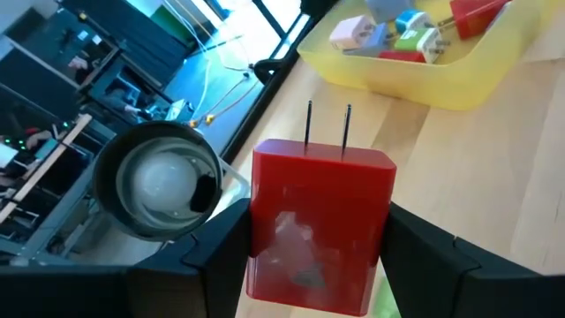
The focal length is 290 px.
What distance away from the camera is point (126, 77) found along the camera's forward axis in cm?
355.0

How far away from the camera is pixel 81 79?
9.844 feet

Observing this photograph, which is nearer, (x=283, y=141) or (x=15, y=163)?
(x=283, y=141)

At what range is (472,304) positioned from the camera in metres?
0.06

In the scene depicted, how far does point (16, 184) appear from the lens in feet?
7.98

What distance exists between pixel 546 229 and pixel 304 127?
29.3cm

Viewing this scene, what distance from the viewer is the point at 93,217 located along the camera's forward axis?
298.3 centimetres

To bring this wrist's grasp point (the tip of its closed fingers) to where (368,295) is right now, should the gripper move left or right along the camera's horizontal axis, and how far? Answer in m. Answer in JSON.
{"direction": "right", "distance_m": 0.018}

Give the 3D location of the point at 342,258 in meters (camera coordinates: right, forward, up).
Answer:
(0.019, 0.093, -0.031)

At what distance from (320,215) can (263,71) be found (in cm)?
50.9

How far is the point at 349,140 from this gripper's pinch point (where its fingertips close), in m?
0.26

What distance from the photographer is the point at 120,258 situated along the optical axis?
254.1cm

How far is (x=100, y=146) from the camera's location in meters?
2.86

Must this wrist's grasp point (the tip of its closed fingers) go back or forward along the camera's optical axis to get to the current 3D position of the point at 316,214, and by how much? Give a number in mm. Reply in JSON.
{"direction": "back", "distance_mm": 19}

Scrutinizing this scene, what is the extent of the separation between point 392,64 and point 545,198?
168mm

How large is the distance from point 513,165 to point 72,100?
386.0 centimetres

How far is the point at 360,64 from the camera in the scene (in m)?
0.33

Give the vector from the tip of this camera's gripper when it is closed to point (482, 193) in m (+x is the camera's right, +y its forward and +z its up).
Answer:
(0.148, 0.117, -0.006)

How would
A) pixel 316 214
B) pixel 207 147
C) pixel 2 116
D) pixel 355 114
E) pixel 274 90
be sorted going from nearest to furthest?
pixel 316 214 → pixel 207 147 → pixel 355 114 → pixel 274 90 → pixel 2 116

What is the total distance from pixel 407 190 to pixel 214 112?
10.068ft

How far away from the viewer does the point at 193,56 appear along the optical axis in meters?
4.90

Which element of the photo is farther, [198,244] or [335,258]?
[335,258]

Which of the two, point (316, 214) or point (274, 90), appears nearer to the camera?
point (316, 214)

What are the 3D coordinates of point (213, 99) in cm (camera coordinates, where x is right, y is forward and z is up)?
(-85.1, 337.7, 74.1)

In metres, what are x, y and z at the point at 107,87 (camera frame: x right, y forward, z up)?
(-2.017, 3.213, 0.841)

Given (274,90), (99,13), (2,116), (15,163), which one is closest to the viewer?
(274,90)

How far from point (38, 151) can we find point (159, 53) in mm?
2435
